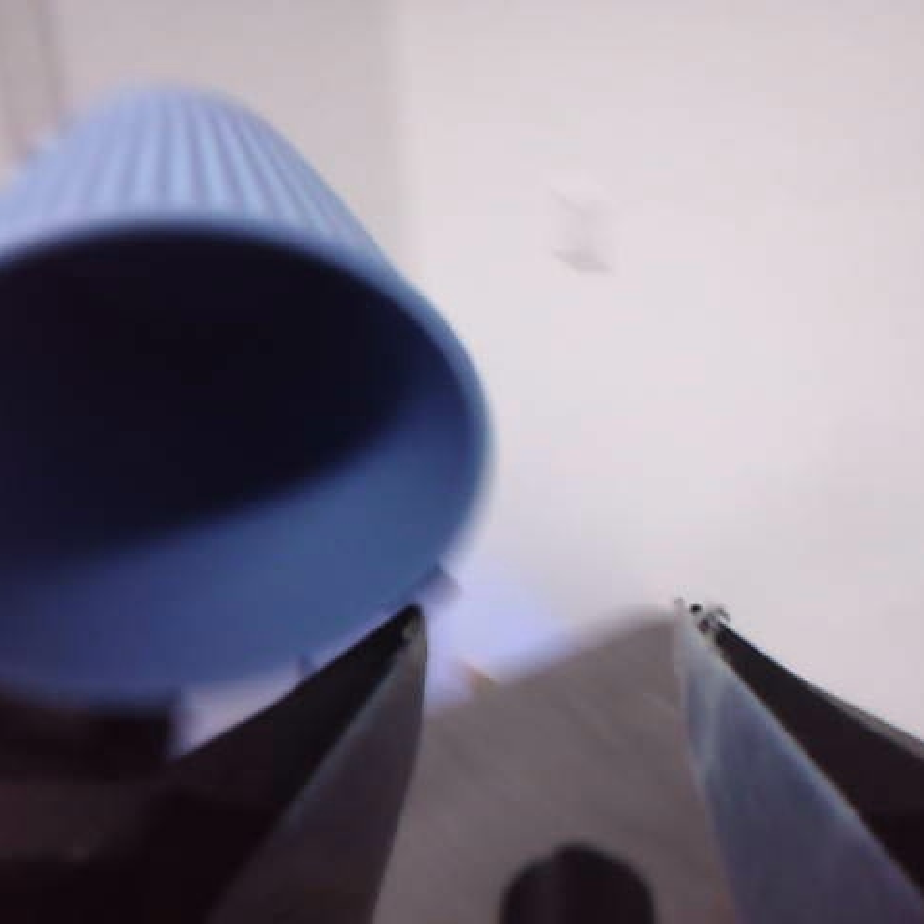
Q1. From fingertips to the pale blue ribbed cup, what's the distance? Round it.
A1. 4 inches

